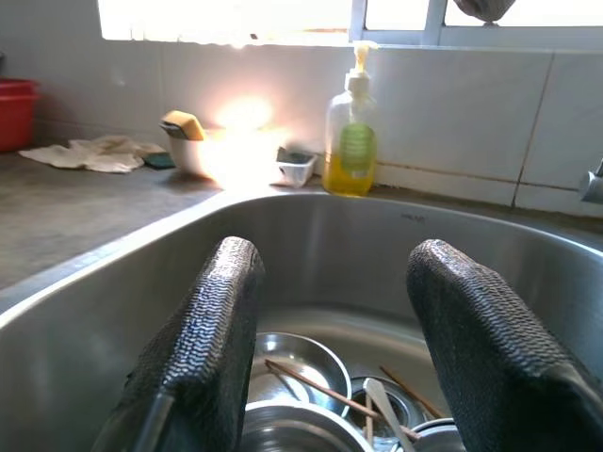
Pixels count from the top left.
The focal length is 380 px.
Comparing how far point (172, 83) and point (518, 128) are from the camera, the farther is point (172, 83).
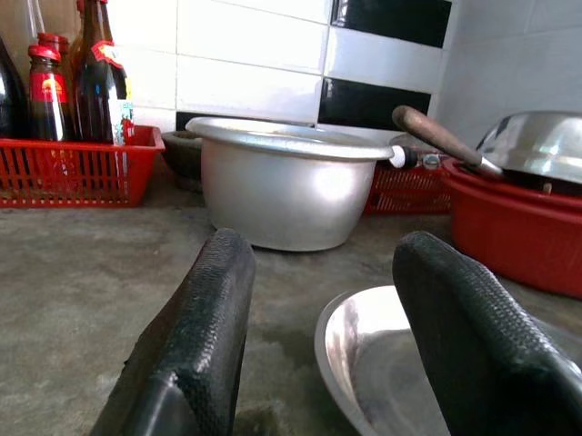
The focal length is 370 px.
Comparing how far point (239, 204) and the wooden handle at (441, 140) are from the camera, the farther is point (239, 204).
